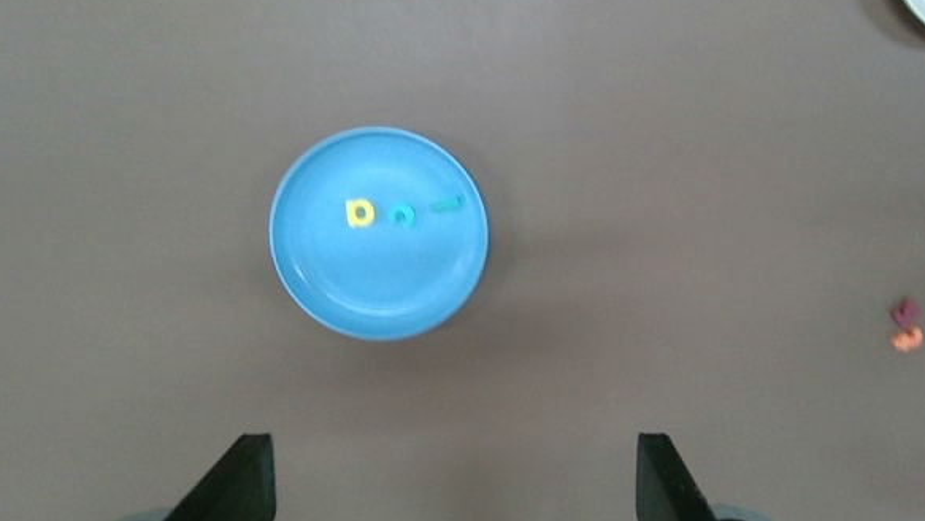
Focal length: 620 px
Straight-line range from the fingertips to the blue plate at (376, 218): 430 millimeters.
